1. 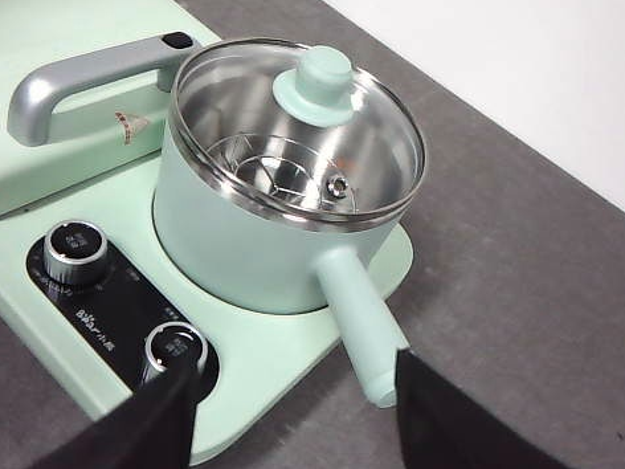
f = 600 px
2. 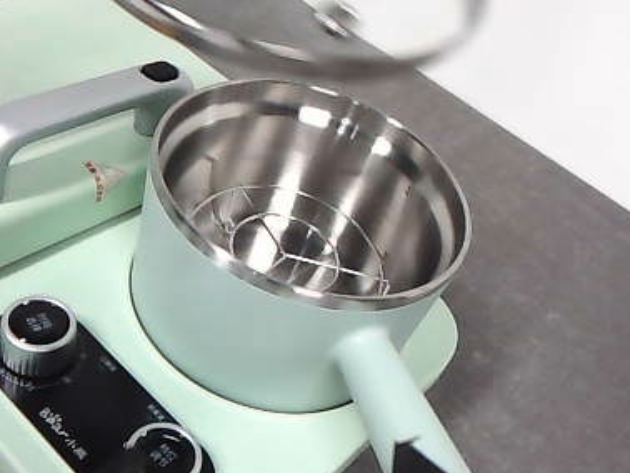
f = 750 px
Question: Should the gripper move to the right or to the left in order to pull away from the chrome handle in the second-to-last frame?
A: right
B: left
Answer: A

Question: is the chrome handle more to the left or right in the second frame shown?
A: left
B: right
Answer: A

